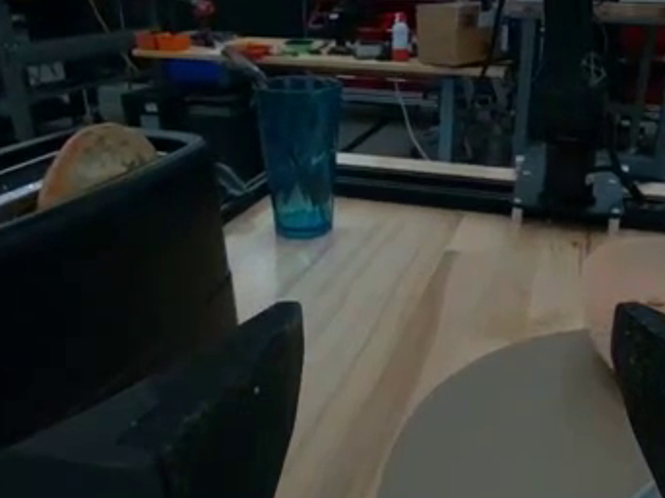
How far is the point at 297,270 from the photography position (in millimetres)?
605

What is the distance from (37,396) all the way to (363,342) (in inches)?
9.32

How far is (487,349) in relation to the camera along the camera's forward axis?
1.540 ft

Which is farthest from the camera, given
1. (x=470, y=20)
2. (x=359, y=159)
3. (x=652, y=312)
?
(x=470, y=20)

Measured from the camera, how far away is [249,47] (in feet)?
10.28

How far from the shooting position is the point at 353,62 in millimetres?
2826

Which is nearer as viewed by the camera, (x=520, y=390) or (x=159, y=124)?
(x=520, y=390)

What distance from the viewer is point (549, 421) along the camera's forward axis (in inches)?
15.34

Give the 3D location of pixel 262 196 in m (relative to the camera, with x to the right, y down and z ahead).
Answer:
(-0.083, -0.065, 0.787)

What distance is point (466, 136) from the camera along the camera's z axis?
319.4cm

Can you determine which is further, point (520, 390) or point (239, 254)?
point (239, 254)

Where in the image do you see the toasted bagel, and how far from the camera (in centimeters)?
(94,163), 37.6 centimeters

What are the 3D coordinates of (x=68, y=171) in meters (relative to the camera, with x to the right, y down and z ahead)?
(-0.144, -0.043, 0.364)

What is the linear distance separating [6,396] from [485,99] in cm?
292.0

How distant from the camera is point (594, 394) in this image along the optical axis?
41.0cm

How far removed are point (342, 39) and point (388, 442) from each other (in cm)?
318.6

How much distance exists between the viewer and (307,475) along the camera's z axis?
0.36m

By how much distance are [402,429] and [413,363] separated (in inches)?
2.85
